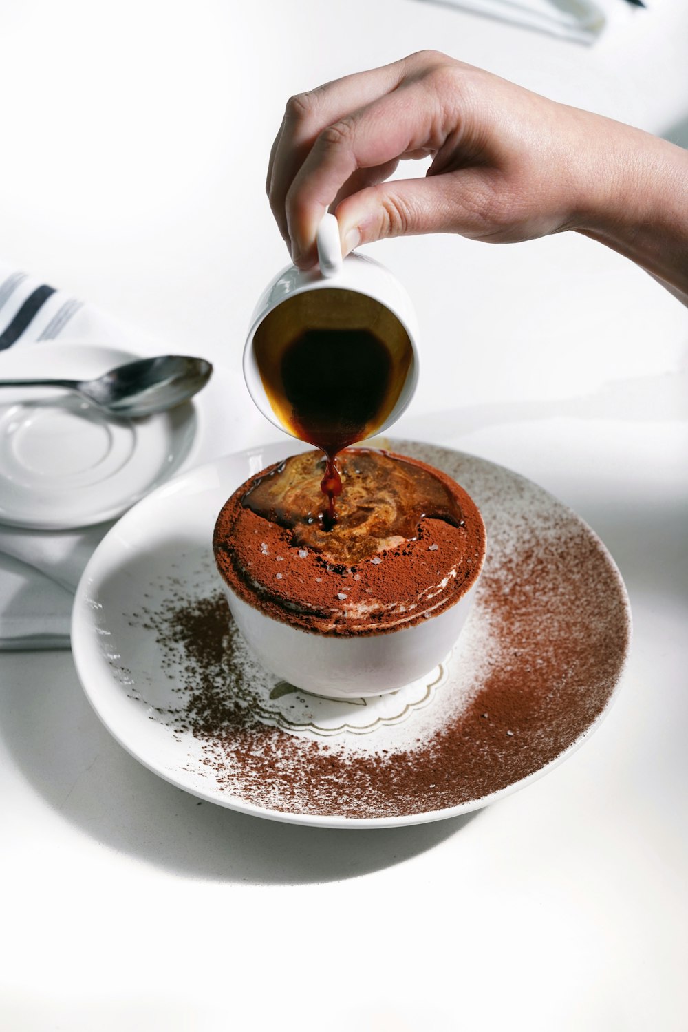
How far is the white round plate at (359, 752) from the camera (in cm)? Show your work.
Edge pixels: (71, 633), (629, 633)
Actual size ≈ 22.5 cm
Apparent size = 629 - 71 = 558 px
Focal length ≈ 1460 px
Depth = focal length × actual size / apparent size = 1460 × 22.5 / 558 = 58.9 cm
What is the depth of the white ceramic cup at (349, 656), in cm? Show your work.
Edge pixels: (227, 600), (473, 600)
Actual size ≈ 9.4 cm
Apparent size = 473 - 227 = 246 px
Depth = focal length × actual size / apparent size = 1460 × 9.4 / 246 = 55.8 cm
